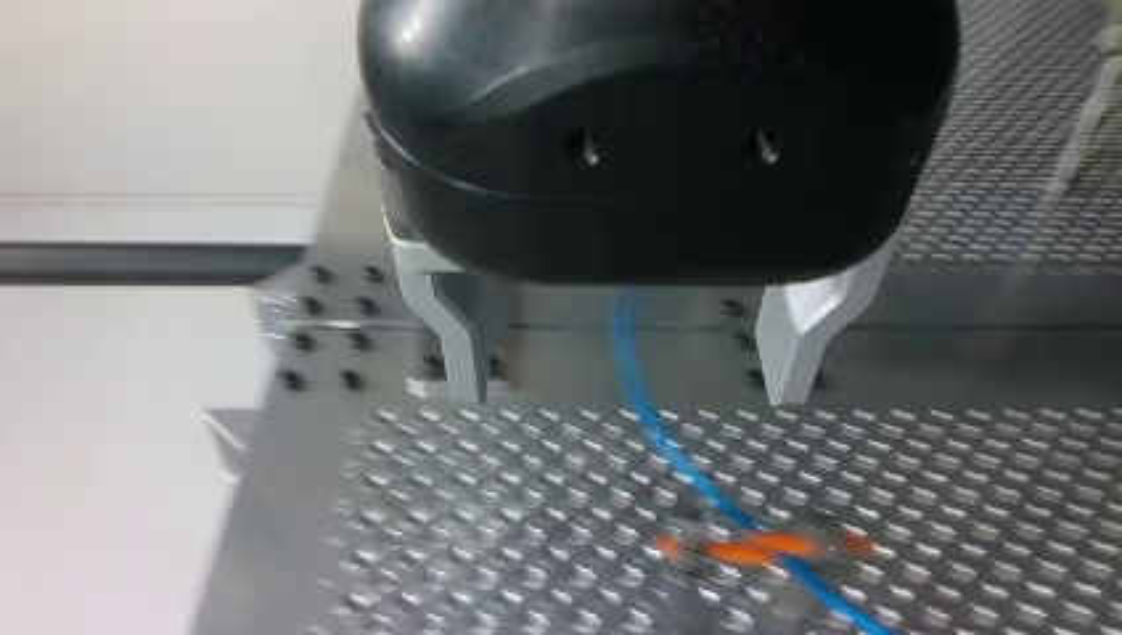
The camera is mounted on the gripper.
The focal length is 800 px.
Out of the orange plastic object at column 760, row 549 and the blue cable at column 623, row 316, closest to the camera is the orange plastic object.
